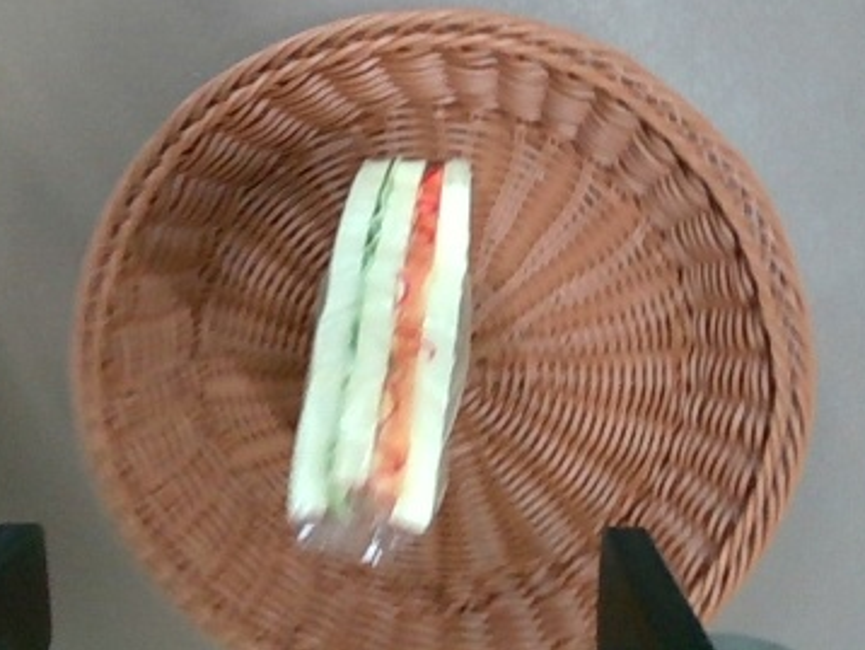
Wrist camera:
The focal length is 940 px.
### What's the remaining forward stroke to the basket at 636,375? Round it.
around 23 cm

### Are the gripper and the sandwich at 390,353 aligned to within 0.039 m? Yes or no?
yes

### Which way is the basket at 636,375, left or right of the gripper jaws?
right

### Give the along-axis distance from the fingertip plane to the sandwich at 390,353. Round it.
around 17 cm

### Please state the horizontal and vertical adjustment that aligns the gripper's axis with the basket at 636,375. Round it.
right by 11 cm, then down by 5 cm

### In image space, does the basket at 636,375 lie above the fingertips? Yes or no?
yes

